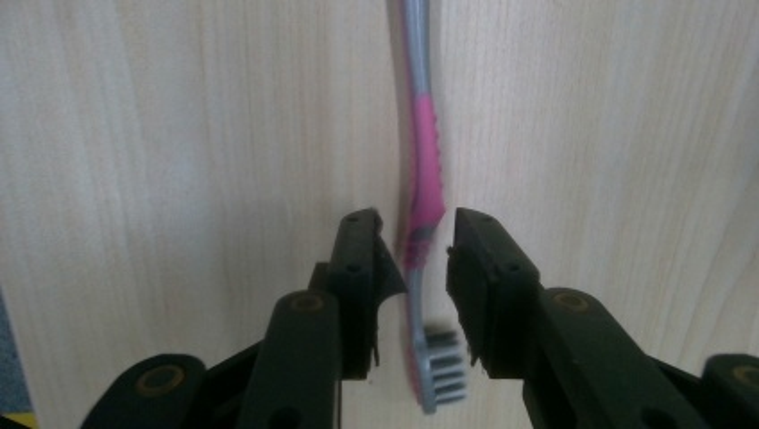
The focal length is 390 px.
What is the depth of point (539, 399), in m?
0.07
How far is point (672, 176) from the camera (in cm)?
12.4
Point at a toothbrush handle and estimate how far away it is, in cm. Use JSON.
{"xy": [428, 208], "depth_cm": 12.2}
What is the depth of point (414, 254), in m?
0.13
